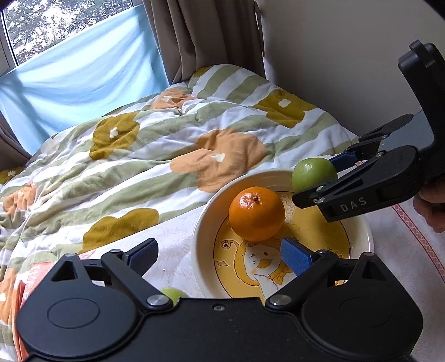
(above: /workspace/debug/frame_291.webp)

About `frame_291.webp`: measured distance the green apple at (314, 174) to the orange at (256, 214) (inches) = 2.9
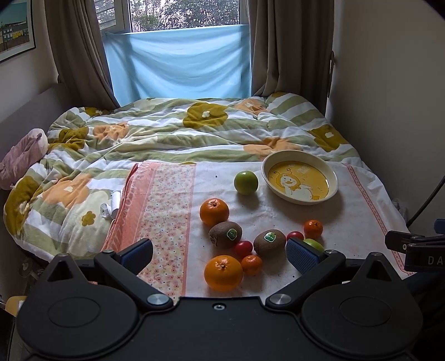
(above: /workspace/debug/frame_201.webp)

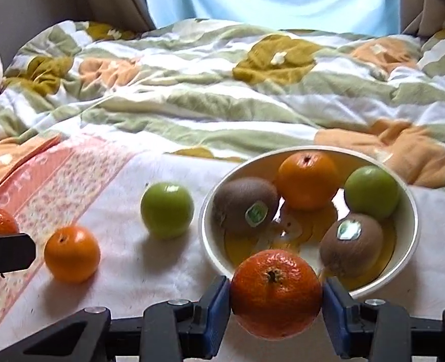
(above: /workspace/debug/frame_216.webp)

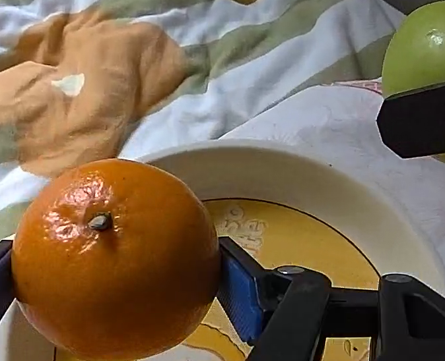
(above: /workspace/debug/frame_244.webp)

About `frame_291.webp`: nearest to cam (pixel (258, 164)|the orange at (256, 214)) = orange at (256, 214)
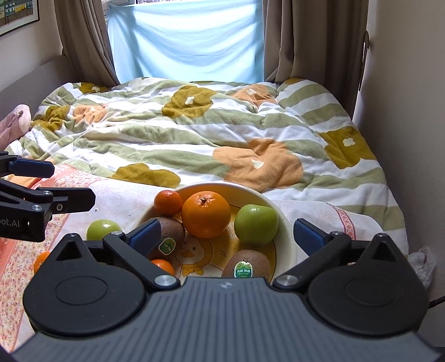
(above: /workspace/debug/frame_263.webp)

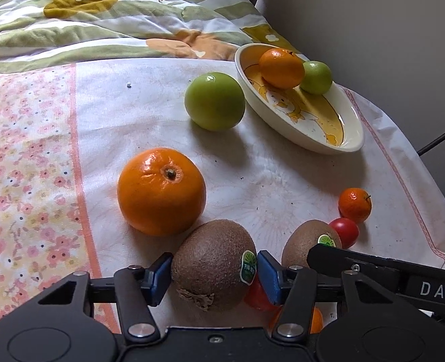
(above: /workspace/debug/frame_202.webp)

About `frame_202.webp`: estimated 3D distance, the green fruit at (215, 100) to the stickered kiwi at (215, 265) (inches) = 5.5
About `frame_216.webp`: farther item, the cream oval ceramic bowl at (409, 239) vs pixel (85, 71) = pixel (85, 71)
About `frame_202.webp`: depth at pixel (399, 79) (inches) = 28.0
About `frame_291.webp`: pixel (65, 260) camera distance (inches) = 3.1
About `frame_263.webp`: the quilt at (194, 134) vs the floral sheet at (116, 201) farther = quilt
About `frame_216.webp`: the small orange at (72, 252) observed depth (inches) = 13.5
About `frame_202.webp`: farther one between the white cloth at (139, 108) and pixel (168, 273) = white cloth at (139, 108)
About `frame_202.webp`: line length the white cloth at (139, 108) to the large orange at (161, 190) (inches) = 4.8
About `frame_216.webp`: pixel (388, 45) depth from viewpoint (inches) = 43.2
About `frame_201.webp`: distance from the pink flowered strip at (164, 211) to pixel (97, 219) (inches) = 16.3
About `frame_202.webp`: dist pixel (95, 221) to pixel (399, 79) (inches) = 40.1
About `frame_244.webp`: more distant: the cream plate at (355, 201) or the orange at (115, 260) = cream plate
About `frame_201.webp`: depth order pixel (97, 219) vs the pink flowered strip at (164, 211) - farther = pixel (97, 219)
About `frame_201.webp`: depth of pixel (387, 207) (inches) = 15.8
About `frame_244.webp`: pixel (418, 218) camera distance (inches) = 10.7
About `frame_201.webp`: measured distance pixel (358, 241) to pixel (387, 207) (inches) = 5.7
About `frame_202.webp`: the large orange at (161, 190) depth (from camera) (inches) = 5.6
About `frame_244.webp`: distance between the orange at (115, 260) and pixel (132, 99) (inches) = 18.3
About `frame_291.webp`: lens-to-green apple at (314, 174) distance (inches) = 7.9
